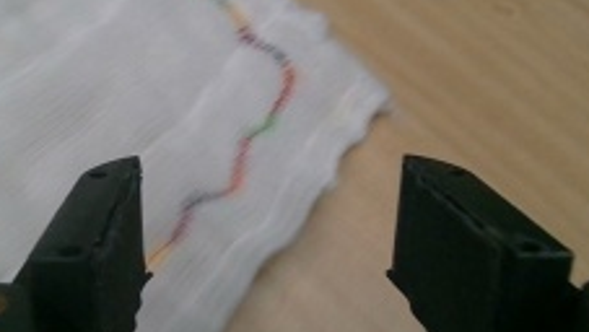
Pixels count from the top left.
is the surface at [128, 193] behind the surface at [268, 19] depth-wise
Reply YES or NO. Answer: NO
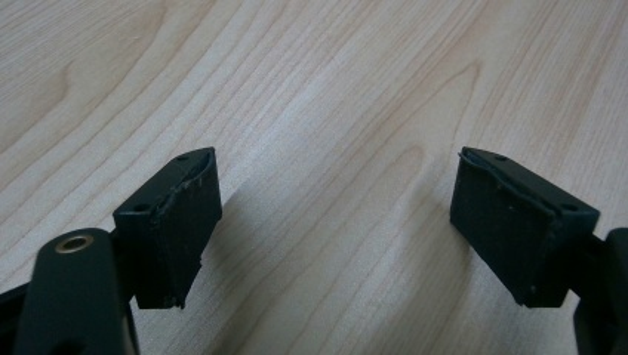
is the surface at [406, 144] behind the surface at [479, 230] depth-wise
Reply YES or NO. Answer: YES
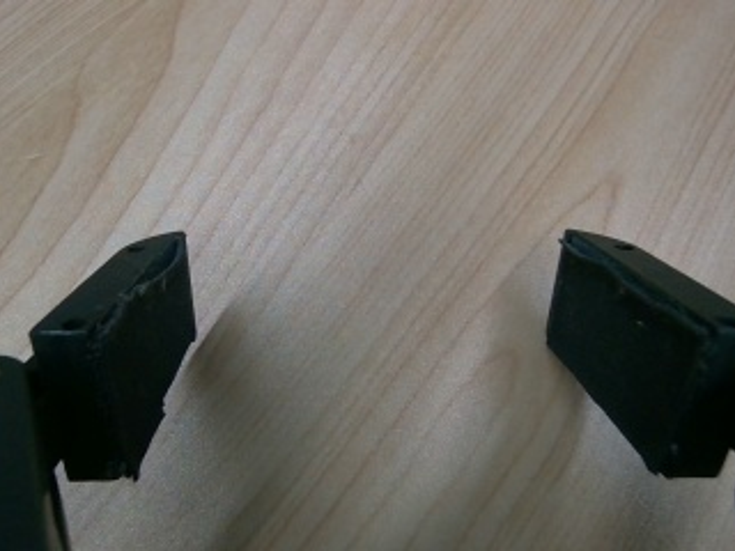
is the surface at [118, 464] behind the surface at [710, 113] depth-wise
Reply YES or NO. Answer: NO
